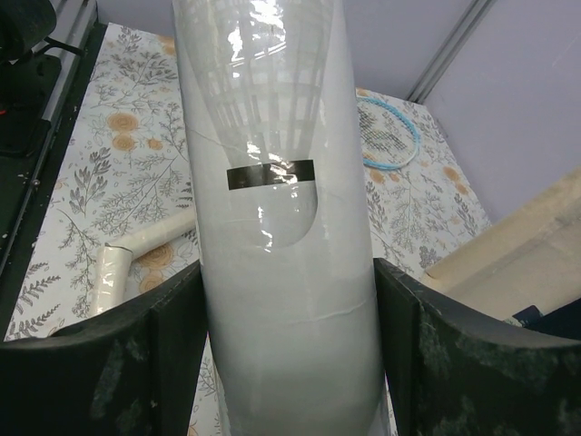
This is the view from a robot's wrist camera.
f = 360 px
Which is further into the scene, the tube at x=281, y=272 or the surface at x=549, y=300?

The surface at x=549, y=300.

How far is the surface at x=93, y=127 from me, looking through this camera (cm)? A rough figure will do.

47 cm.

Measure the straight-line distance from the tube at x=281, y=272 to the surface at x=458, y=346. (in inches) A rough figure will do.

2 in.

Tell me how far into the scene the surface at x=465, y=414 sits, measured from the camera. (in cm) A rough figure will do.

7 cm.

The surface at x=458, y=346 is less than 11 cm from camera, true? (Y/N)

Y.

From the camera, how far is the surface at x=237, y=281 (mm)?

105 mm.

